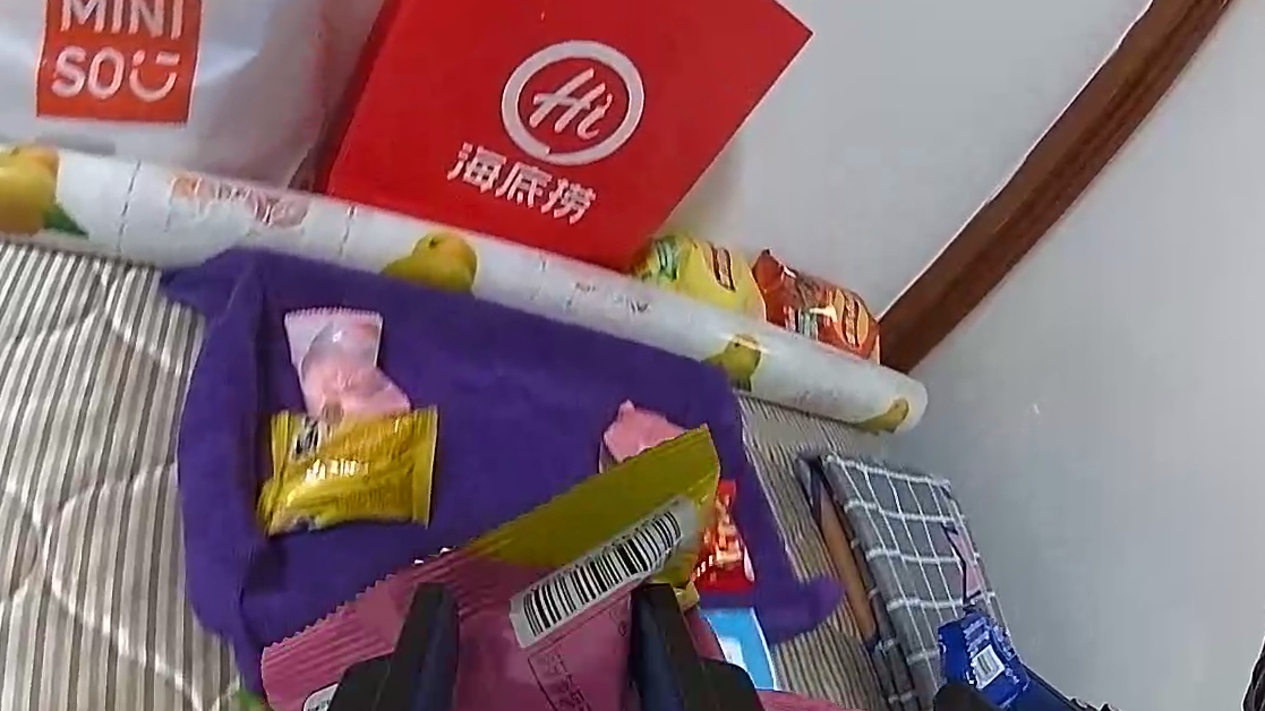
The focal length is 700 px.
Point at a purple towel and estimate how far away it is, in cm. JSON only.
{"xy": [527, 393], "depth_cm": 43.7}
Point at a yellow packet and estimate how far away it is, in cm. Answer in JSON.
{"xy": [331, 470], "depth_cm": 28.6}
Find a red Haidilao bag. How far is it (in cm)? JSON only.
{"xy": [557, 66], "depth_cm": 35.7}
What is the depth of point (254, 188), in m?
0.335
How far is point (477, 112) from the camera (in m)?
0.378
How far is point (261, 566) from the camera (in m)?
0.249
